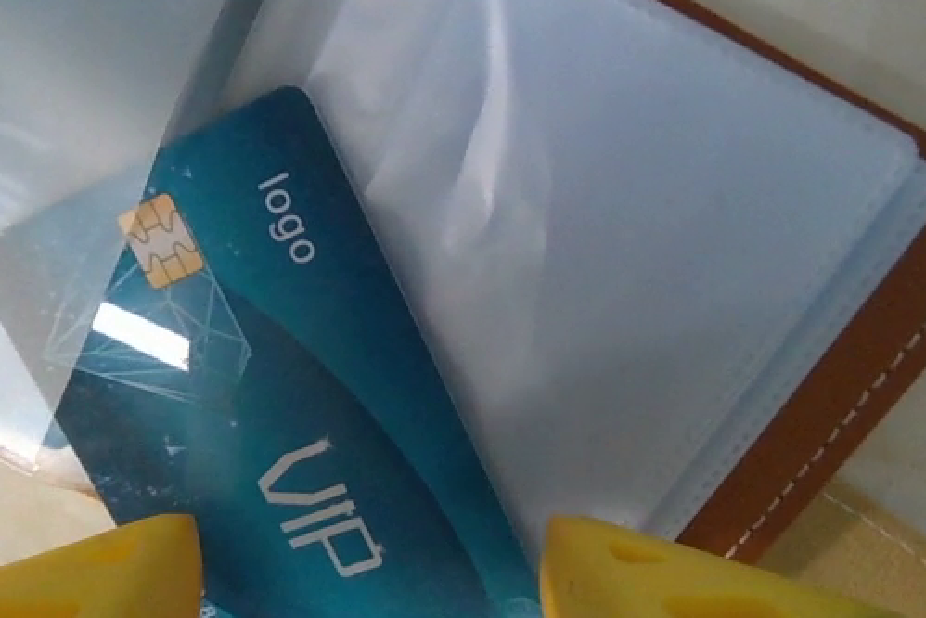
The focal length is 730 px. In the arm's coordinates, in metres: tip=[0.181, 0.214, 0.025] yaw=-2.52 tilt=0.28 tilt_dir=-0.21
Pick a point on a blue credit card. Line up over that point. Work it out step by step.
Blue credit card: at (258, 390)
Going straight down, the gripper lands at: (382, 521)
Error right in the image: about -0.016 m
Error up in the image: about 0.019 m
Image right, in the arm's axes = (cos(yaw), sin(yaw)) = (cos(-2.52), sin(-2.52)) = (-0.813, -0.582)
Image up, in the arm's axes = (-sin(yaw), cos(yaw)) = (0.582, -0.813)
Move = error right * image right + error up * image up = -0.016 * (-0.813, -0.582) + 0.019 * (0.582, -0.813) = (0.024, -0.006) m
Target = tip + move = (0.181, 0.214) + (0.024, -0.006) = (0.205, 0.208) m
Distance to move = sqrt(0.024^2 + (-0.006)^2) = 0.025 m
Lined up to begin with (within 0.02 m)? 0.025 >= 0.02, so no
